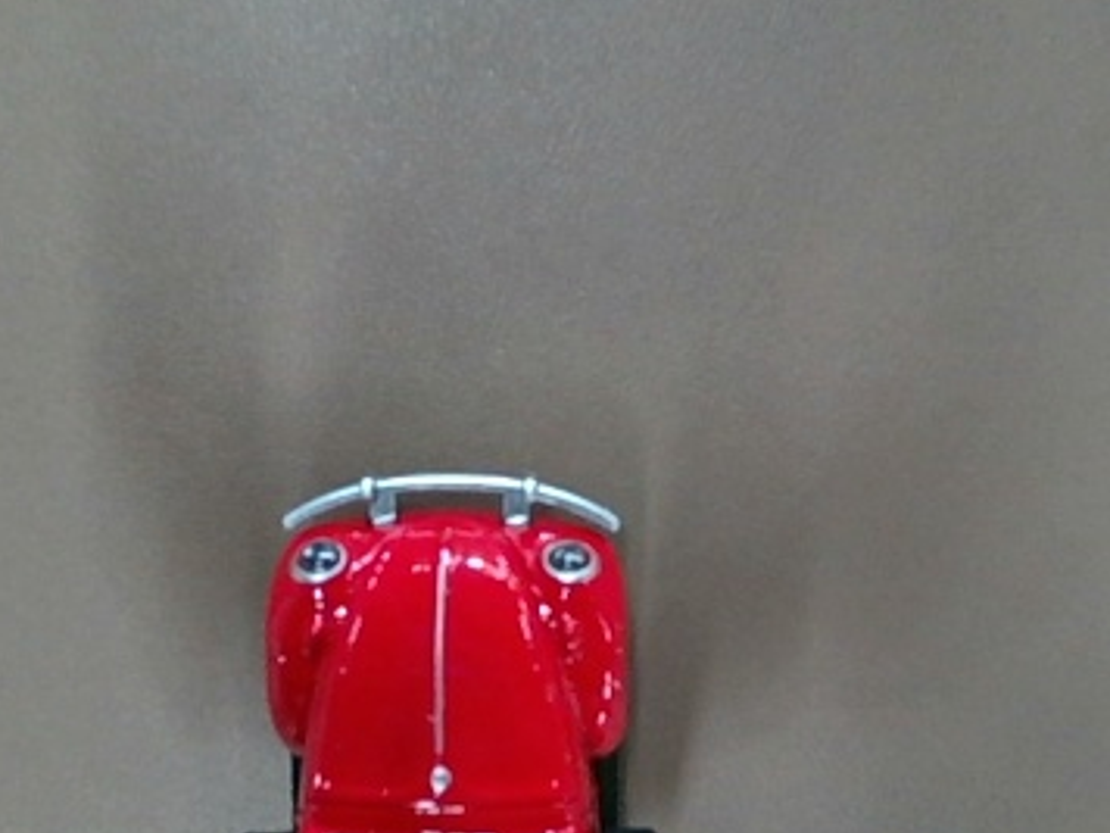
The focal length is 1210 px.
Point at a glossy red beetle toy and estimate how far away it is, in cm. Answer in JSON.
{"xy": [441, 638], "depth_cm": 13.7}
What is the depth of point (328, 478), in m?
0.16
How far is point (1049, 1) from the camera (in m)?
0.15
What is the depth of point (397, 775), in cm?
13.5
